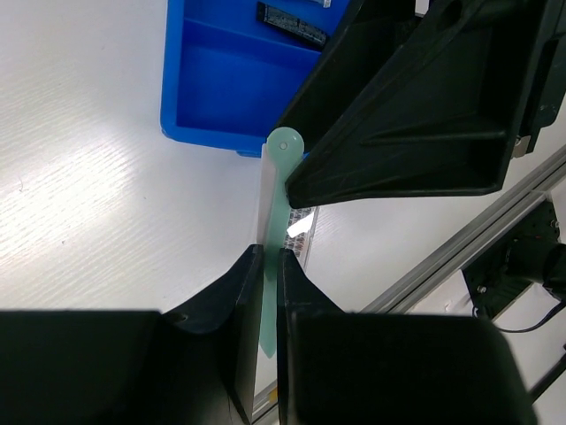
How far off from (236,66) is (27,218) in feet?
0.74

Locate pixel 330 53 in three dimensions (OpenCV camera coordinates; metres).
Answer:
(0.020, -0.070, 0.149)

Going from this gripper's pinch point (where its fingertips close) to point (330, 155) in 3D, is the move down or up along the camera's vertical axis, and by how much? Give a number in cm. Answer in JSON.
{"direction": "up", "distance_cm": 3.8}

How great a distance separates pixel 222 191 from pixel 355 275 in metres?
0.20

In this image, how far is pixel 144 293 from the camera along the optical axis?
1.101 feet

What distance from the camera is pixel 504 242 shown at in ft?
1.66

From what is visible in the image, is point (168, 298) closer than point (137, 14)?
No

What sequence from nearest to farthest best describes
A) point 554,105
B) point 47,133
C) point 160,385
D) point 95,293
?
1. point 160,385
2. point 554,105
3. point 47,133
4. point 95,293

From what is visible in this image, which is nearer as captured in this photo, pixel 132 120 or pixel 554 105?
pixel 554 105

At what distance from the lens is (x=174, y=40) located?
235 mm

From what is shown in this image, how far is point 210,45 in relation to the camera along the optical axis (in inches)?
12.08

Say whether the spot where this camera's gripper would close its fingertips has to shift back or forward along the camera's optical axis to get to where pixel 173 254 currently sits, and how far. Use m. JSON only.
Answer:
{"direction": "forward", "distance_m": 0.191}

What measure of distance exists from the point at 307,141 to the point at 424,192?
0.06 m

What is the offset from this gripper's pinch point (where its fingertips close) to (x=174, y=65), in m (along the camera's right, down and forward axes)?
(-0.069, -0.120, 0.088)

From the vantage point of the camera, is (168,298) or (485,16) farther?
(168,298)

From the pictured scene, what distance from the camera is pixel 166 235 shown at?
33.4 centimetres

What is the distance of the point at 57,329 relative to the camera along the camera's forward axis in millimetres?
33

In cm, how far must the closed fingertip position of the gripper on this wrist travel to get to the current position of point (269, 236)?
0.9

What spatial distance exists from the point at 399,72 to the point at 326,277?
0.33 m

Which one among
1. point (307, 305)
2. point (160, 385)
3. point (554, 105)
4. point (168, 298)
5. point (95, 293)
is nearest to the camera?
point (160, 385)

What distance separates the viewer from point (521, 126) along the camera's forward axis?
128 mm

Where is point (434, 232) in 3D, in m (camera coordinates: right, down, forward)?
(0.204, 0.022, 0.466)

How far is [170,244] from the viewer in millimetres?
337

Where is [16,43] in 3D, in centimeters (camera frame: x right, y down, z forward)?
(-20.8, -13.4, 26.8)

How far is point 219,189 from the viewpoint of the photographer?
34.7 centimetres

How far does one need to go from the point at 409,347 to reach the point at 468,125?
0.380ft
